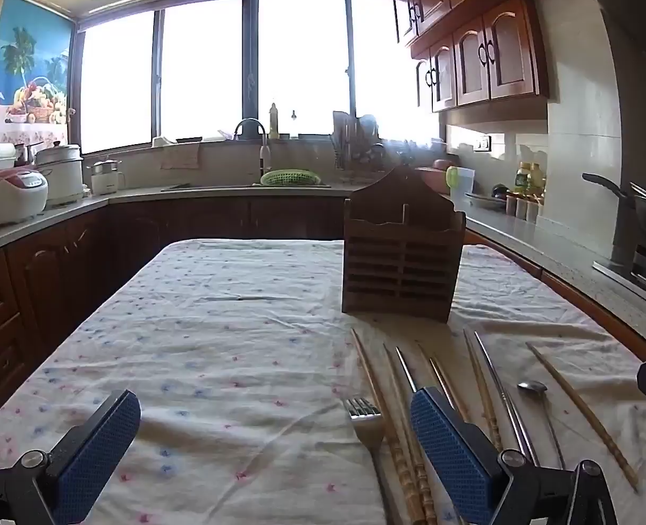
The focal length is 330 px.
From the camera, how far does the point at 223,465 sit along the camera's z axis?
6.81 inches

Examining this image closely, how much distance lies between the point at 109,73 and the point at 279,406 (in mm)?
2542

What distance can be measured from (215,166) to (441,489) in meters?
1.940

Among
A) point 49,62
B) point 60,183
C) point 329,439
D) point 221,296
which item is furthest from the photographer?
point 49,62

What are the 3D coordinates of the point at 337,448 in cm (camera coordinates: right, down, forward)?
(1.3, 12.5, 19.8)

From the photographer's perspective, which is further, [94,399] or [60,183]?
[60,183]

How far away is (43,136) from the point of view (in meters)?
1.417

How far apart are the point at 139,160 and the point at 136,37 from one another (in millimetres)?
1006

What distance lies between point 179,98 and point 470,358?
88.76 inches

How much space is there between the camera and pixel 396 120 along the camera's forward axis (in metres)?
2.035

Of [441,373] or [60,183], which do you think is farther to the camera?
[60,183]

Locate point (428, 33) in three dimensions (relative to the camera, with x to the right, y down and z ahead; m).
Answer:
(0.595, -1.197, 1.347)

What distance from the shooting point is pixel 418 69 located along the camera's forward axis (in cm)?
176.6

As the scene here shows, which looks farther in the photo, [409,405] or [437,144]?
[437,144]

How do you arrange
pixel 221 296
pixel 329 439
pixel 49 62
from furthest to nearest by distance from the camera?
pixel 49 62 → pixel 221 296 → pixel 329 439

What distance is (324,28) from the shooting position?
1.827 m

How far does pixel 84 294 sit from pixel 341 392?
134.3 cm

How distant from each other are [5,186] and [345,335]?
1.215 m

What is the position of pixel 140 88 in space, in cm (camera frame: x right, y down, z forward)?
(-119.2, -125.0, 178.3)

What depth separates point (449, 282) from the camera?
1.248 ft

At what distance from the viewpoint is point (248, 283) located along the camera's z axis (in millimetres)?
476

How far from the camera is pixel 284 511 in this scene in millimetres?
146

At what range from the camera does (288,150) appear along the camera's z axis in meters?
1.847
